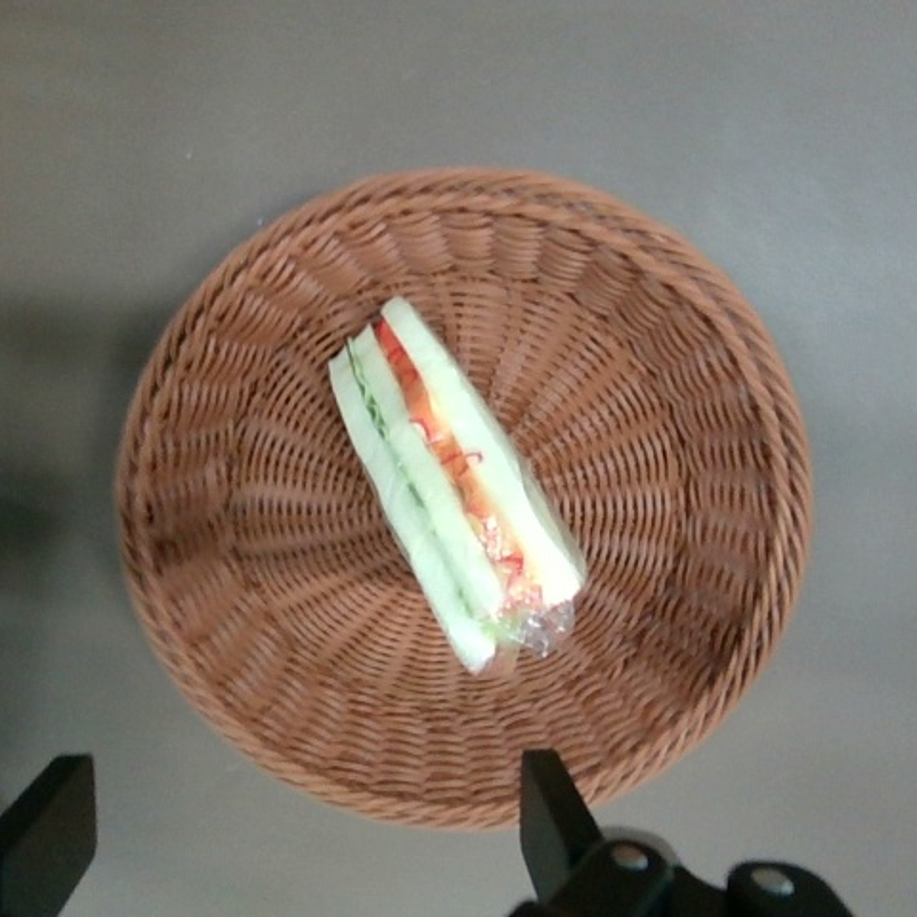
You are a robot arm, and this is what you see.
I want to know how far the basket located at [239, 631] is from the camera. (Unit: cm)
Estimated at 36.1cm.
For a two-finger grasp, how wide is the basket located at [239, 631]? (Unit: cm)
That'd be about 29.0cm.
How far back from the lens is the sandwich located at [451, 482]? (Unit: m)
0.262m.
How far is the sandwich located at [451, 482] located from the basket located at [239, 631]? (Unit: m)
The distance is about 0.159m.
